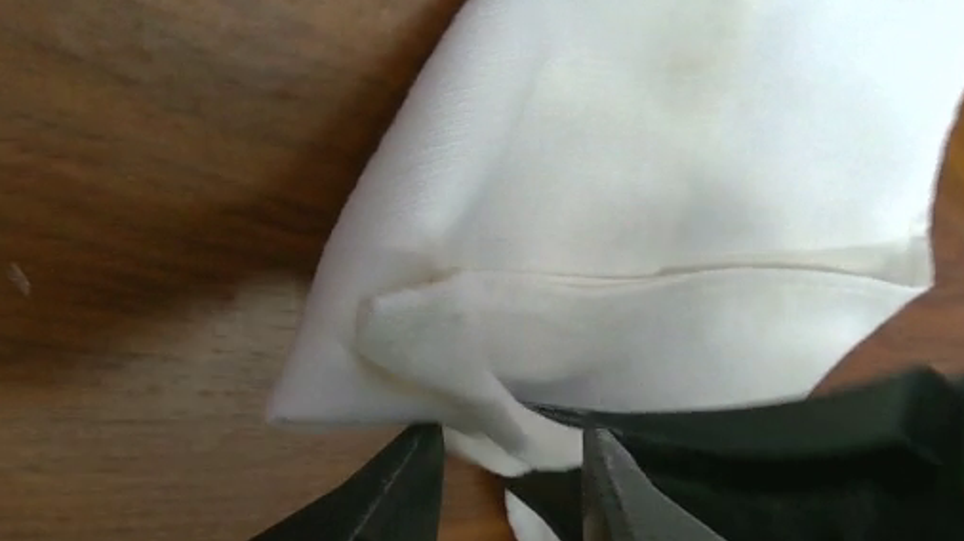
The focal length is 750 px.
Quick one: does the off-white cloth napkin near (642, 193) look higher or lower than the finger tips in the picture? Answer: Higher.
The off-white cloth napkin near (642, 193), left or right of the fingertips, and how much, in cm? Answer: Right 3.7 cm.
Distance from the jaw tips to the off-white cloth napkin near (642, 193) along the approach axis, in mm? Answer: 98 mm.
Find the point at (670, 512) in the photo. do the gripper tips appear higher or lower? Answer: Higher.
